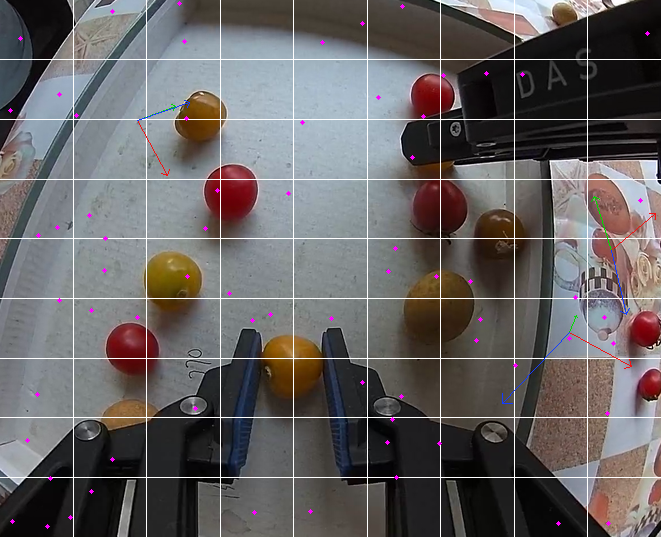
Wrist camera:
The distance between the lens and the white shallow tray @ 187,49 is 16.1 centimeters.
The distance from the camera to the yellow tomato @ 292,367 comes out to 11.1 centimeters.
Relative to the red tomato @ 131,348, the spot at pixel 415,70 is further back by 6.5 centimeters.
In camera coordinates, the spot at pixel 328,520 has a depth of 11.7 centimeters.
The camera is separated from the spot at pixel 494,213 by 13.7 centimeters.
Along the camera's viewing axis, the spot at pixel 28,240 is 10.5 centimeters out.
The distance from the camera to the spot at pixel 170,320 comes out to 12.7 centimeters.
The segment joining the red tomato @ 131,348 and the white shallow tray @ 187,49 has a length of 16.6 centimeters.
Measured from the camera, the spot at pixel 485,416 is 13.1 centimeters away.
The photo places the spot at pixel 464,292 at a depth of 12.1 centimeters.
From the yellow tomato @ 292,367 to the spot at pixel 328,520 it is 7.3 centimeters.
